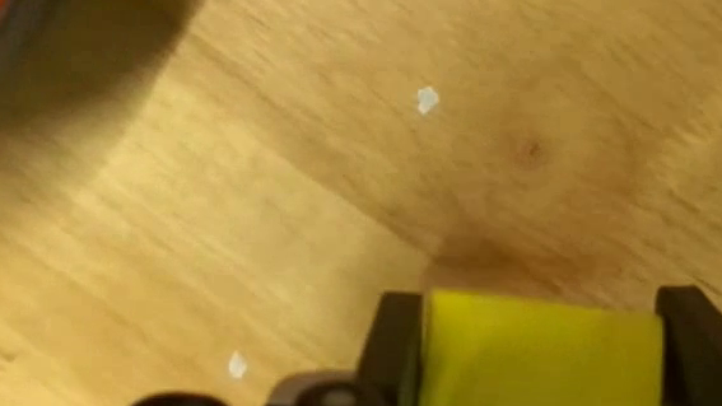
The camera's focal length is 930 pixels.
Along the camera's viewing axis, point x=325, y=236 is 22 centimeters out.
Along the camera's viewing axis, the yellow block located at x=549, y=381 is 16 centimeters out.
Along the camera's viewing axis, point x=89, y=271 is 22 centimeters out.
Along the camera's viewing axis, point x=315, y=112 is 21 centimeters out.
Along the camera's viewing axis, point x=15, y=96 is 22 centimeters out.
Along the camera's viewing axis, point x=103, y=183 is 22 centimeters out.
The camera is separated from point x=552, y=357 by 16 centimeters.
